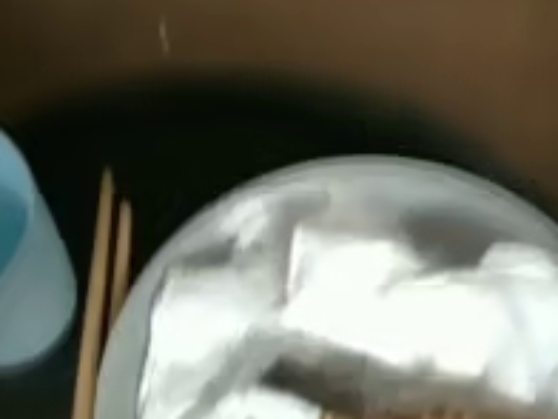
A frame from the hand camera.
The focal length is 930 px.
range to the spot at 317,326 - 12.4 inches.
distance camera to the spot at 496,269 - 12.2 inches.
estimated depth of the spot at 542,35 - 15.5 inches.
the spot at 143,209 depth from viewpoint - 14.7 inches.
